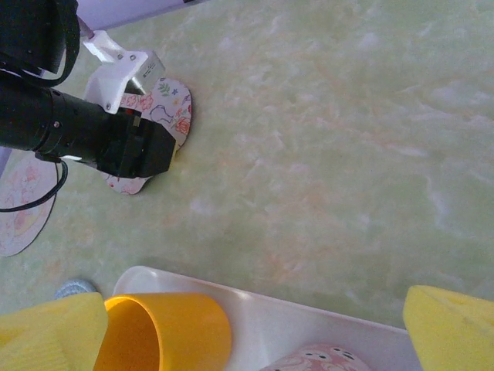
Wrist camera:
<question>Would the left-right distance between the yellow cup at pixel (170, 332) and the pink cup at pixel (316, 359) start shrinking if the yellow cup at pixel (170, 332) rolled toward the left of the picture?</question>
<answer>no</answer>
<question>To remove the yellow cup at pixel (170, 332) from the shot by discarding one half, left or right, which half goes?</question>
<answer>left</answer>
